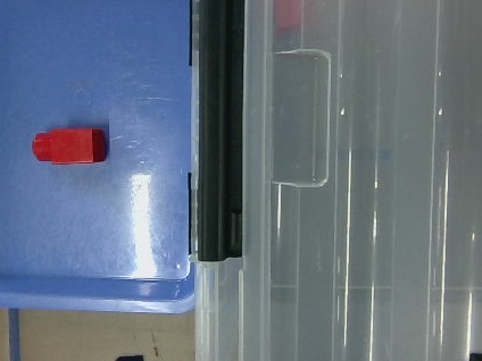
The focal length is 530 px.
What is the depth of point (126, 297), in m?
0.49
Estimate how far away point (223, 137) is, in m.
0.33
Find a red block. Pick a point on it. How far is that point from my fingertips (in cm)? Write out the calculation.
Where the fingertips would meet: pixel (309, 359), depth ≈ 16.0 cm
Red block: pixel (59, 147), depth ≈ 46.4 cm
Forward = object depth − fingertip depth = 46.4 − 16.0 = 30.4 cm
Right of the fingertips ≈ -19.8 cm
Down from the fingertips ≈ -7.8 cm
Straight-line distance = √(forward² + right² + down²) = √(30.4² + (-19.8)² + (-7.8)²) = 37.1 cm
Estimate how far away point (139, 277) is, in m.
0.51
